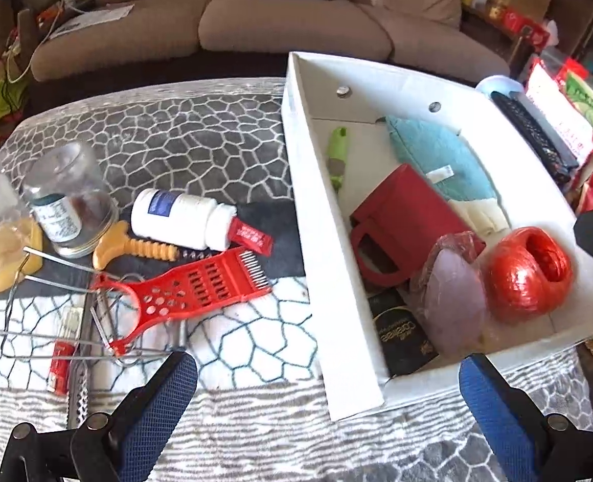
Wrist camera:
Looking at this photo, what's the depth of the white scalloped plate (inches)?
Not in the image.
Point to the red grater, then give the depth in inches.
(187, 292), 9.7 inches
